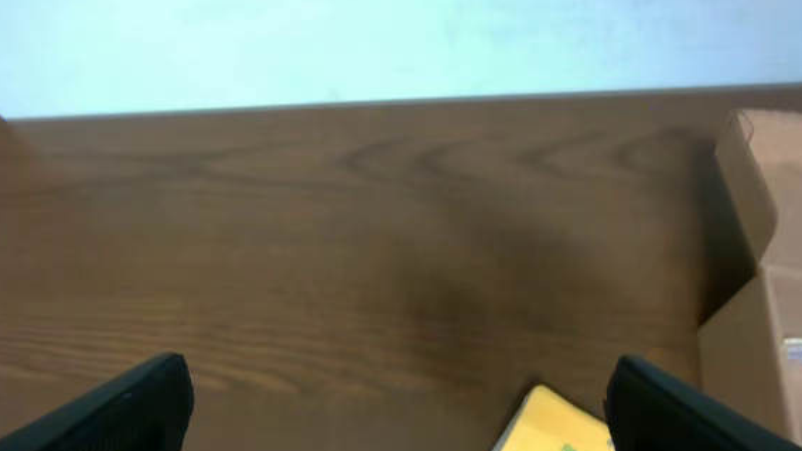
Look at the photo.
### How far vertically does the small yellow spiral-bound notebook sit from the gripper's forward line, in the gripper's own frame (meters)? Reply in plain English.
Shift 0.205 meters down to line up.

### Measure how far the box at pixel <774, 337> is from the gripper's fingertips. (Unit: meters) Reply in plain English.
0.284 meters, roughly.

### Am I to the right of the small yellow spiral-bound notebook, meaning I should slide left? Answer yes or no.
no

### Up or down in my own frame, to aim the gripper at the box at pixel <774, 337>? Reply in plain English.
It's down.

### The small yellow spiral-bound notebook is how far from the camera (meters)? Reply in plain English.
0.315 meters, roughly.

